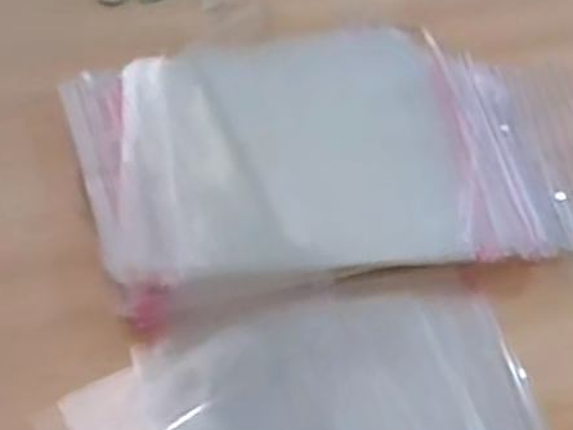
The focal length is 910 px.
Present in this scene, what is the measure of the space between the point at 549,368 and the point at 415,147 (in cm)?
18.1

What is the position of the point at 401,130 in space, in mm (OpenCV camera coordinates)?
(82, -61, 657)

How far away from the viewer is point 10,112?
2.188ft

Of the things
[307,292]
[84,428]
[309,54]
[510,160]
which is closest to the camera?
[84,428]

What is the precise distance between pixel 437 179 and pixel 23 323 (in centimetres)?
29.8

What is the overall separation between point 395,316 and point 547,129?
21.3 cm

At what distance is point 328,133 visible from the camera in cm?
67.2

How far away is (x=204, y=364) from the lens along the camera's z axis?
0.535 m

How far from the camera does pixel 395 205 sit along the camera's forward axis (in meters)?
0.610

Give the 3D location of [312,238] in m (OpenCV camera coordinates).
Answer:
(0.017, 0.016, 0.599)

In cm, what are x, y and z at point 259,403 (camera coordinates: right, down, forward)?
(-1.6, 10.9, 52.6)

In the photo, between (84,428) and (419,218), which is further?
(419,218)

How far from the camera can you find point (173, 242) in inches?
22.29

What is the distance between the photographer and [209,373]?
1.748 ft

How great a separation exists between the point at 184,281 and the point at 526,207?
0.231 metres

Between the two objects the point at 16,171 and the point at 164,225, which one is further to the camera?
the point at 16,171

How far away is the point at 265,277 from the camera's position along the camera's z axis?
564 millimetres

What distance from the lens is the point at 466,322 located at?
0.561 m

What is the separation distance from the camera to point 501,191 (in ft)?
2.008

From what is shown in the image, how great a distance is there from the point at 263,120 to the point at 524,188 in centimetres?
19.5

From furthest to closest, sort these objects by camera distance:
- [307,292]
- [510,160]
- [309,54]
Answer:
[309,54], [510,160], [307,292]

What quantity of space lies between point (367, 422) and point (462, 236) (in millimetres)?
139
